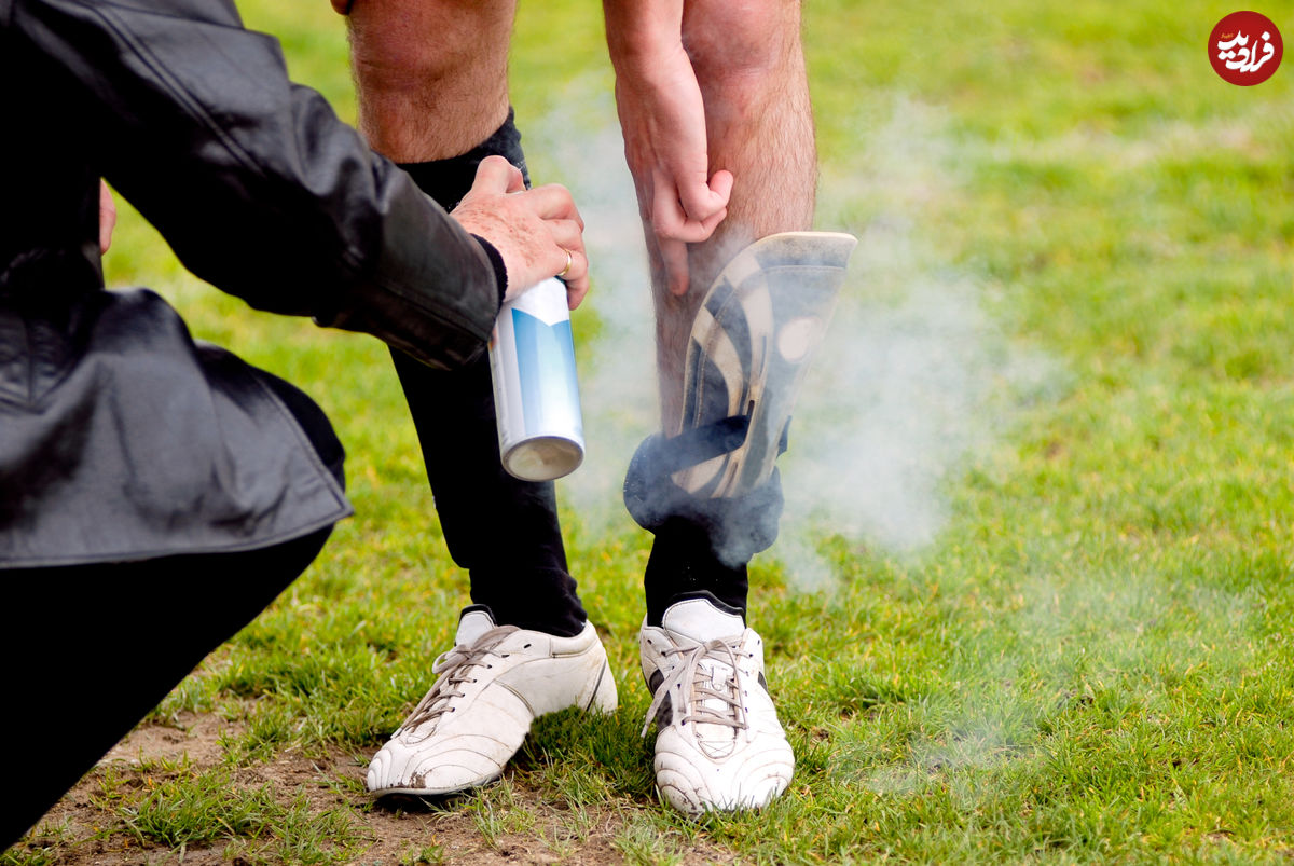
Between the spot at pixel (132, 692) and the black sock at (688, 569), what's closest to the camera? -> spot at pixel (132, 692)
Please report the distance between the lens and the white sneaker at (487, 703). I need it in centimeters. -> 169
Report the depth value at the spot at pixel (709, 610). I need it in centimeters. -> 173
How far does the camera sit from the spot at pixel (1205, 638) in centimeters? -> 185
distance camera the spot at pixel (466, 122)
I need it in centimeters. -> 172
